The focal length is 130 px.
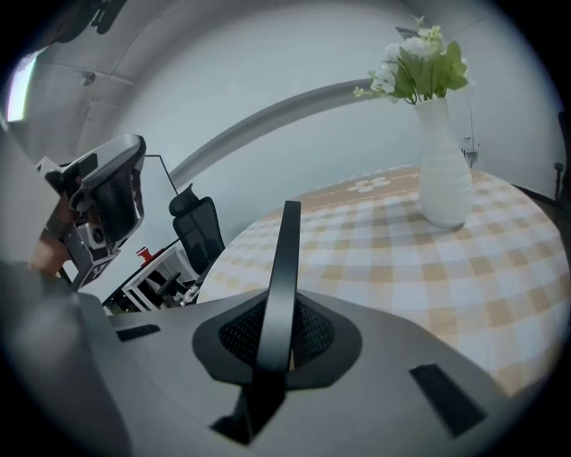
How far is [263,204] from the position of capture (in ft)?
4.575

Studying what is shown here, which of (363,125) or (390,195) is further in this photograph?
(363,125)

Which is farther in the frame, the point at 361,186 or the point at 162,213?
the point at 162,213

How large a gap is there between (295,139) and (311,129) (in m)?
0.180

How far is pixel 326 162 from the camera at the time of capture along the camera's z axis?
3.942 feet

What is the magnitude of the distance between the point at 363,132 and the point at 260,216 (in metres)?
1.372

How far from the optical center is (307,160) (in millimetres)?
1206

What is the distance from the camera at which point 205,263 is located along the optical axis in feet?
3.288

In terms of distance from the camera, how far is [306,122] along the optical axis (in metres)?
1.073

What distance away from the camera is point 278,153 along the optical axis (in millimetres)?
1199

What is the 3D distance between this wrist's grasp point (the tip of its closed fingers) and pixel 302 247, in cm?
21.7

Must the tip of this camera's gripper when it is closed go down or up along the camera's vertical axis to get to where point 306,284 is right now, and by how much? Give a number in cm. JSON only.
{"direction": "down", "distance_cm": 4.6}

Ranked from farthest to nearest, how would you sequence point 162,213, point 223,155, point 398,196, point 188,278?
point 188,278, point 223,155, point 162,213, point 398,196

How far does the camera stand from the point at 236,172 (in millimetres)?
1284

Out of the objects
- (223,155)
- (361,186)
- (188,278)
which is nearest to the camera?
(361,186)

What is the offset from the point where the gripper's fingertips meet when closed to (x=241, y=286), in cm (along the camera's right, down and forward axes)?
(-9.0, 8.4, 17.0)

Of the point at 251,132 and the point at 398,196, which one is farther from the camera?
the point at 251,132

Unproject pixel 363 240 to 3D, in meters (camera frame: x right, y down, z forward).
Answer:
(0.155, 0.031, 0.241)

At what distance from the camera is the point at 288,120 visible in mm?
1072

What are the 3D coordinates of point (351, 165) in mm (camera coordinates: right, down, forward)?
(657, -588, 1191)

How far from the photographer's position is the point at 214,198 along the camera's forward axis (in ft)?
4.586

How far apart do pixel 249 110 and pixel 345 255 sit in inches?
51.43

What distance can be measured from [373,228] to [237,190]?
1347mm

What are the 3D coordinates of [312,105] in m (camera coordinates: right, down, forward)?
(0.262, -1.118, 1.004)

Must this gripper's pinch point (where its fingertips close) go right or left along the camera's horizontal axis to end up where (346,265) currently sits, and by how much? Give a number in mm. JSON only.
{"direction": "right", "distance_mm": 111}

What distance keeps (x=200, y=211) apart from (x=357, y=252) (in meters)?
1.038

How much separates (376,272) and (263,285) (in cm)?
20.2
